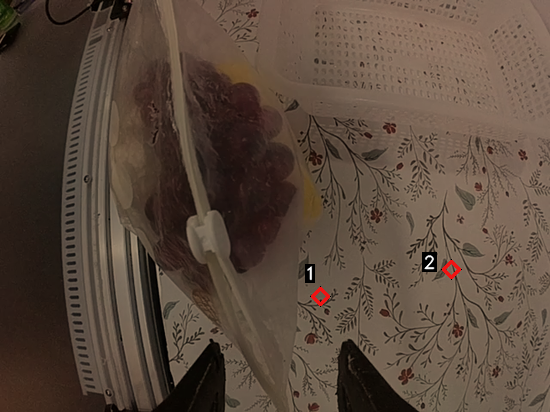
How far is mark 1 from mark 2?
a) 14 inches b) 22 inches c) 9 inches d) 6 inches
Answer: d)
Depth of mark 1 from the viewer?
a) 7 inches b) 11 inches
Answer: b)
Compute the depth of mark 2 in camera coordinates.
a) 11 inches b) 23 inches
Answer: a)
